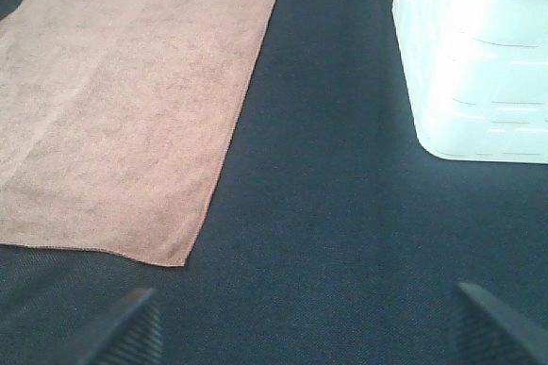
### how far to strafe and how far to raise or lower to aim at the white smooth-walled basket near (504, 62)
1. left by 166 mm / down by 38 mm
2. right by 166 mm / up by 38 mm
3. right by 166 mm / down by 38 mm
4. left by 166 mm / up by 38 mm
2

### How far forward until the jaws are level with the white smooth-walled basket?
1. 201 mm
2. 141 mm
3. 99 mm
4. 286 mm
4

